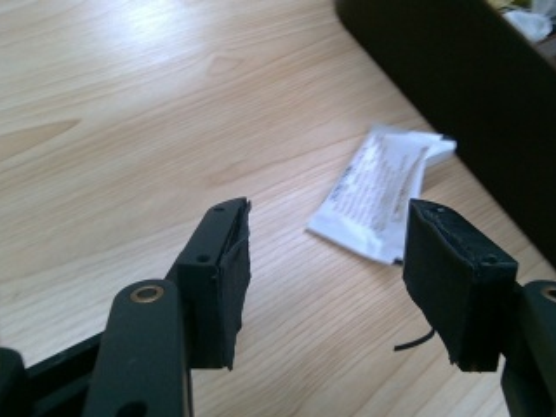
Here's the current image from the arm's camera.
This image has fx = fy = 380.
Find which of the spot at pixel (487, 351) and the spot at pixel (447, 37) lies farther from the camera.
the spot at pixel (447, 37)

Tell me the distance from the viewpoint to the spot at pixel (452, 19).
6.2in

What's the distance to the spot at pixel (297, 249) from the camera position?
6.1in

How far away does the spot at pixel (176, 285) sit from the point where this was shot?
2.9in

